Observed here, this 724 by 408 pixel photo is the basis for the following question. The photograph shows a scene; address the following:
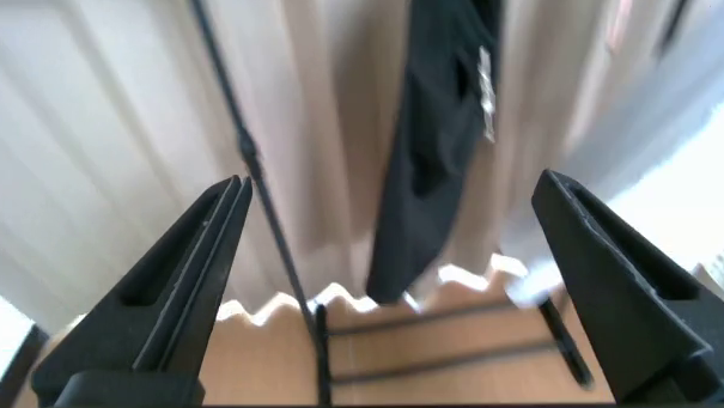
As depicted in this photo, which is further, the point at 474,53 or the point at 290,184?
the point at 290,184

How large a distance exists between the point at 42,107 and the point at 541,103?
3.937 feet

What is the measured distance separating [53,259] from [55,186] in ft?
1.068

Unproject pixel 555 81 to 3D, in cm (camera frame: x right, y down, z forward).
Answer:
(48.2, -30.5, 97.8)

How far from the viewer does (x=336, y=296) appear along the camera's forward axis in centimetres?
147.7

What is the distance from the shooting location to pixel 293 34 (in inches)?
31.62

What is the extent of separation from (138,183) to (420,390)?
1.011 meters

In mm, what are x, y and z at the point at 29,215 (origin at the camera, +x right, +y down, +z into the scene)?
(-943, 34, 1099)

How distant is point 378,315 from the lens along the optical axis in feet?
4.609

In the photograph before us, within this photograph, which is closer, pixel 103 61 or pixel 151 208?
pixel 103 61

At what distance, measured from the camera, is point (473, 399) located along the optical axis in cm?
115.9

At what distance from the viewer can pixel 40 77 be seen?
829 millimetres

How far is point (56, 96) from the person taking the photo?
0.860 meters

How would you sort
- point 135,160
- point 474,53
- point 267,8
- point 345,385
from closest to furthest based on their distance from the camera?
point 474,53 → point 267,8 → point 135,160 → point 345,385

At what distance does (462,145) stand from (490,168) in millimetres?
450

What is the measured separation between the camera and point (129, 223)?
1.140 metres

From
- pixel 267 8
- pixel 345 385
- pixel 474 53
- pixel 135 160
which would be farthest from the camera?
pixel 345 385

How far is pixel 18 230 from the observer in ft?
3.714

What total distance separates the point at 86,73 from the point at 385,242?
73.8 cm

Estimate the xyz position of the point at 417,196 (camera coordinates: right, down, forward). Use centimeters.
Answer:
(8.7, -1.2, 63.4)

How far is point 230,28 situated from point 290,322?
40.07 inches

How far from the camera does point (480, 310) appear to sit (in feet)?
4.533

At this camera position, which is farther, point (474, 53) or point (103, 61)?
point (103, 61)
